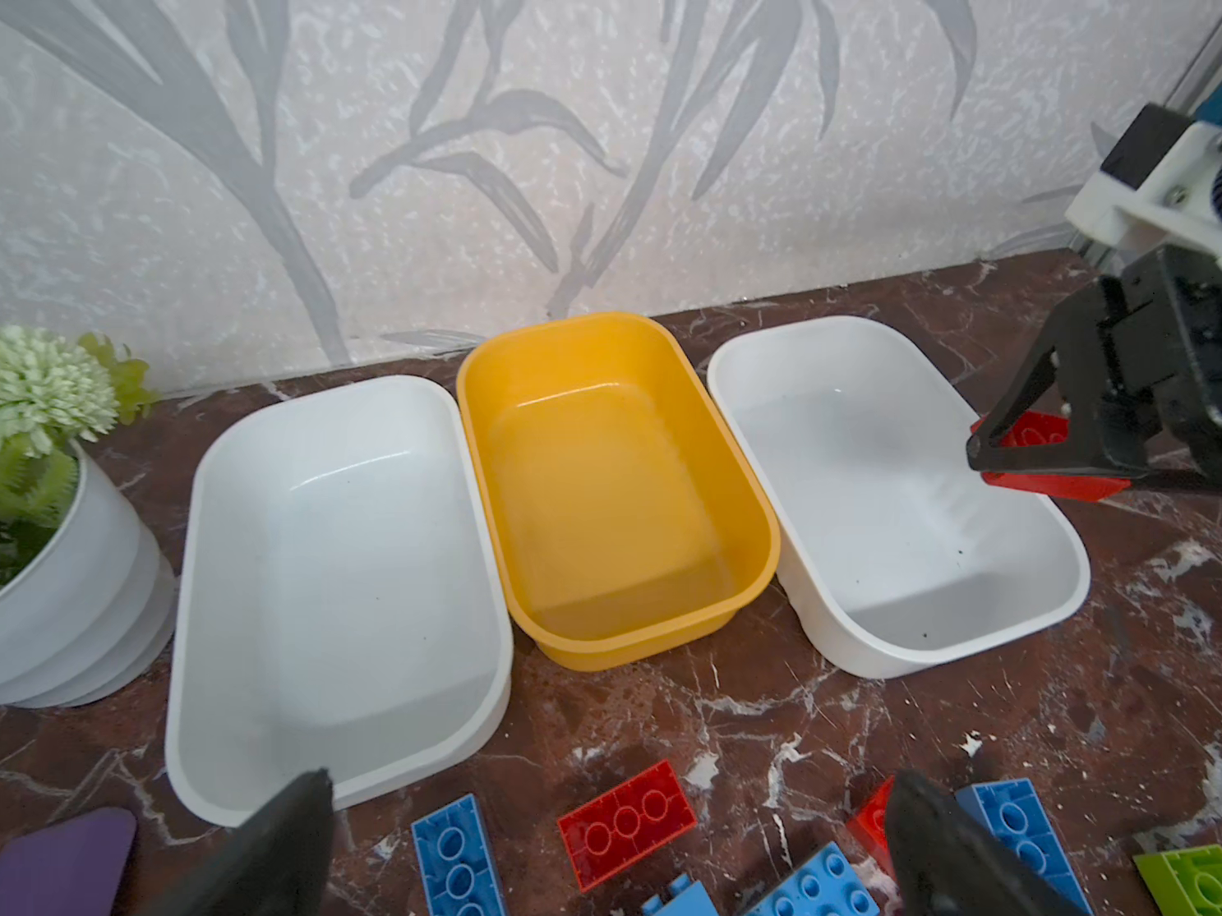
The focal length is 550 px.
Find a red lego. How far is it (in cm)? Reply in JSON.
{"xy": [640, 812], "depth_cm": 28.6}
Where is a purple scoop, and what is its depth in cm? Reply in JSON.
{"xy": [43, 901], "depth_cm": 26.1}
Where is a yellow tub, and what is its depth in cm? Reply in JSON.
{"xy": [635, 531], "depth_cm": 39.3}
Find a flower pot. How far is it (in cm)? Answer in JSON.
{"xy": [71, 628], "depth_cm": 27.5}
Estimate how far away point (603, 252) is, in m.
0.50
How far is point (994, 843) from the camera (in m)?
0.07
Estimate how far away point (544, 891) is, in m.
0.28
